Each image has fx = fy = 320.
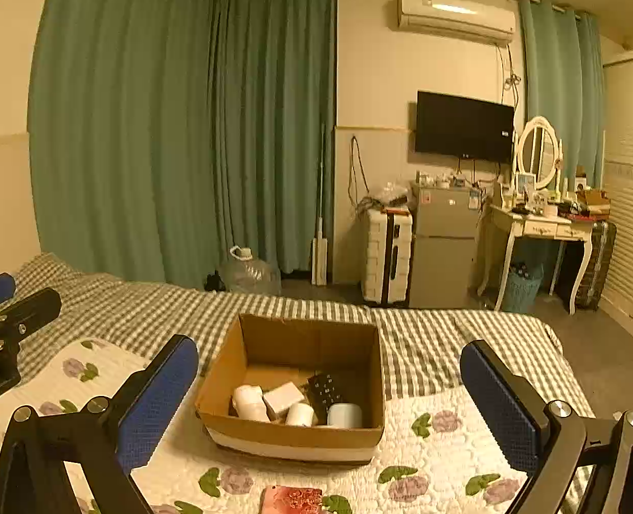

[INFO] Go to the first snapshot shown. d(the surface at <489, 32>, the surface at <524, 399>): 2.44 m.
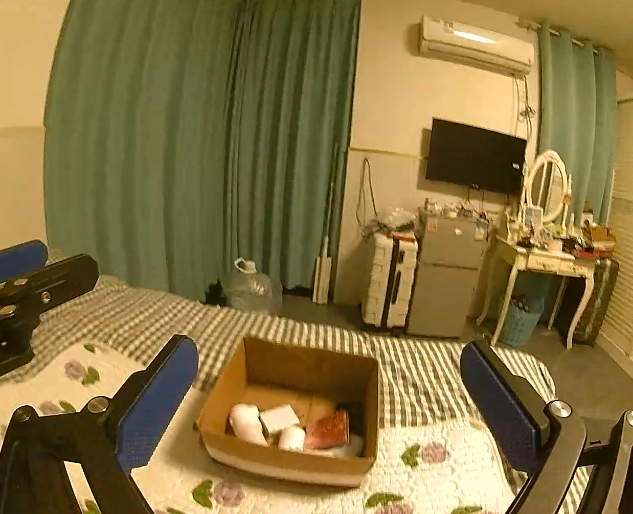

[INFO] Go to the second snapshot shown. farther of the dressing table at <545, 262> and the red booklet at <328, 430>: The dressing table.
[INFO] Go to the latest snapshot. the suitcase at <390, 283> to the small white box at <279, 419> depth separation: 1.42 m.
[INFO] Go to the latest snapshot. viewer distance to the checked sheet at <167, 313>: 0.66 m.
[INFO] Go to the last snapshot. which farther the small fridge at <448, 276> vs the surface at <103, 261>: The small fridge at <448, 276>.
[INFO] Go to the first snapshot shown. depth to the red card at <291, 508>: 0.28 m.
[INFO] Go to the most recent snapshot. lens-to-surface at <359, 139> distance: 2.07 m.
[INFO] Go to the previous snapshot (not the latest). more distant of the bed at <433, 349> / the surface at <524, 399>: The bed at <433, 349>.
